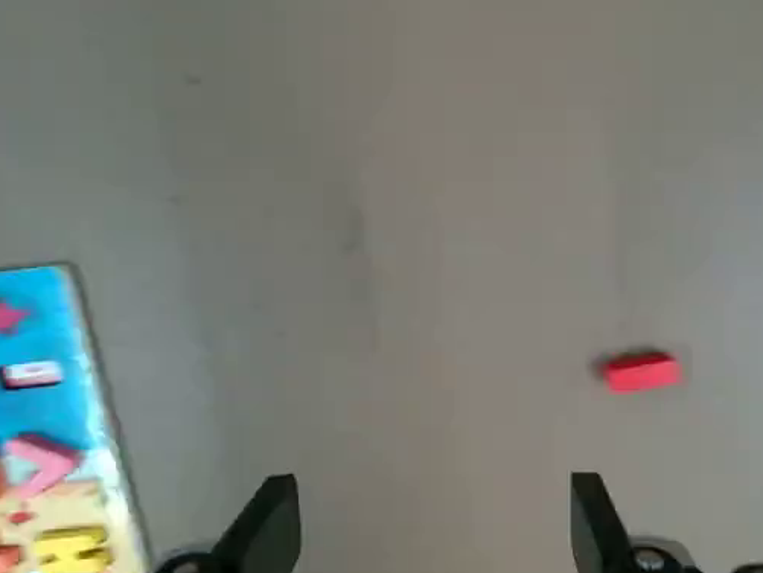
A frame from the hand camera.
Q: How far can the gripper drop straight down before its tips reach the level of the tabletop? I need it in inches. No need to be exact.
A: 5 inches
